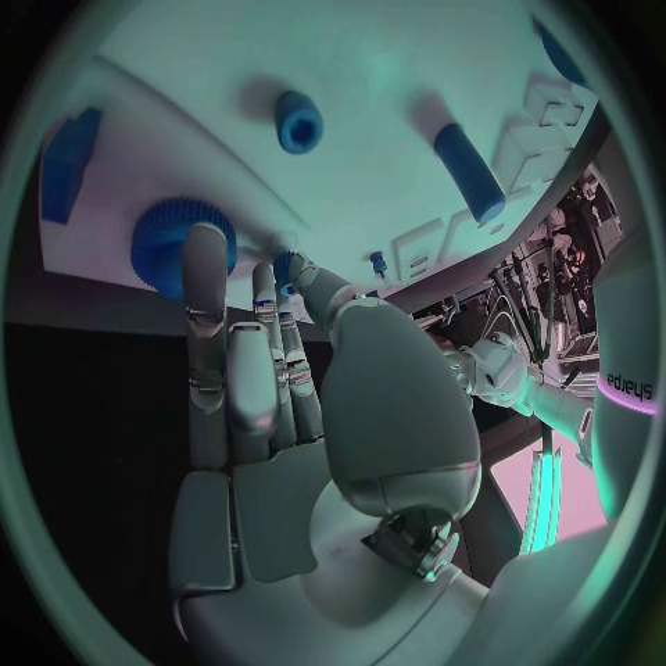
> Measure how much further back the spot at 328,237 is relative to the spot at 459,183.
2.7 inches.
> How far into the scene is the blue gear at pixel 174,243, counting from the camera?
The blue gear at pixel 174,243 sits about 2.7 inches away.
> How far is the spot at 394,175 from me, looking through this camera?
Depth: 3.3 inches.
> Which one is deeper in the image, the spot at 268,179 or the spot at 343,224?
I'd go with the spot at 343,224.
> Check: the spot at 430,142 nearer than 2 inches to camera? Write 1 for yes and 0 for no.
0
